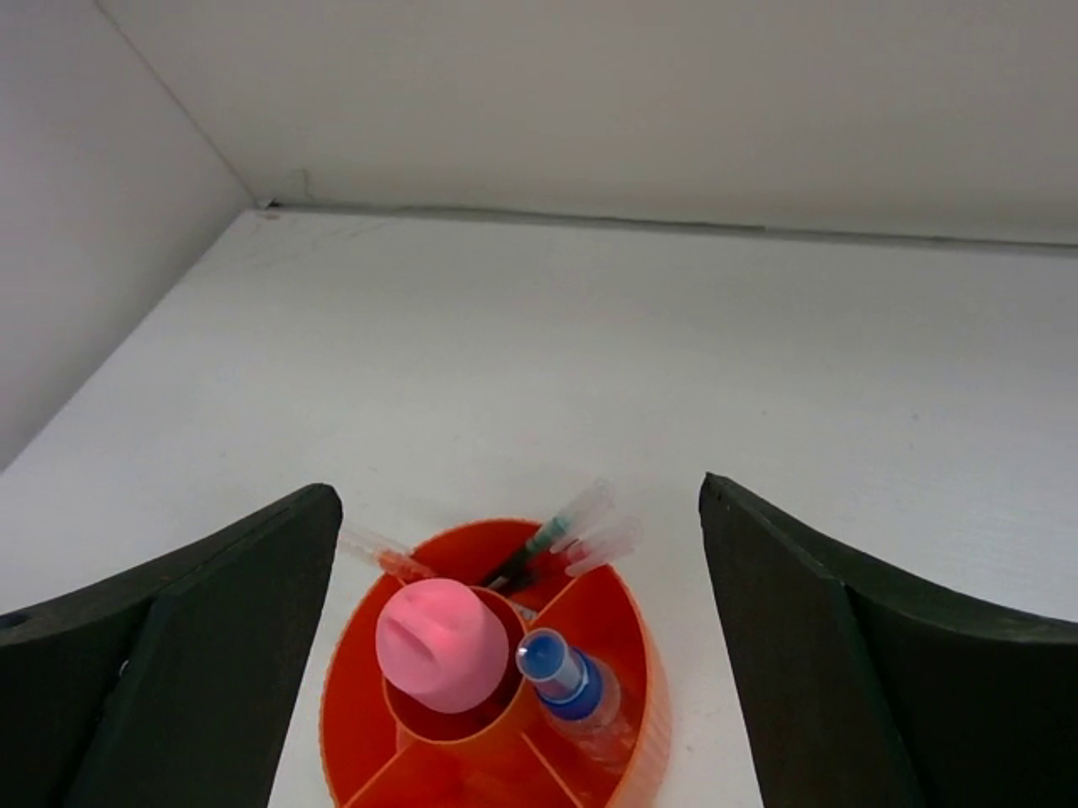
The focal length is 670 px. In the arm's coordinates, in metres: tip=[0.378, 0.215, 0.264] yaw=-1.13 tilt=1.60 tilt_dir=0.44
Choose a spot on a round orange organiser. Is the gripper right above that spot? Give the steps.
Round orange organiser: at (368, 728)
Going straight down, the gripper lands at: (646, 710)
Error right in the picture ≈ -0.133 m
Error up in the picture ≈ 0.009 m (as if seen from straight overhead; perspective puts the point's pixel below the landing spot)
Picture right, in the arm's axes = (cos(yaw), sin(yaw)) = (cos(-1.13), sin(-1.13)) = (0.427, -0.904)
Picture up, in the arm's axes = (-sin(yaw), cos(yaw)) = (0.904, 0.427)
Move = error right × picture right + error up × picture up = -0.133 × (0.427, -0.904) + 0.009 × (0.904, 0.427) = (-0.049, 0.124) m
Goal = tip + move = (0.378, 0.215) + (-0.049, 0.124) = (0.329, 0.339) m
Distance to move = √((-0.049)² + 0.124²) = 0.133 m
Lined up (within 0.02 m)? 0.133 ≥ 0.02, so no
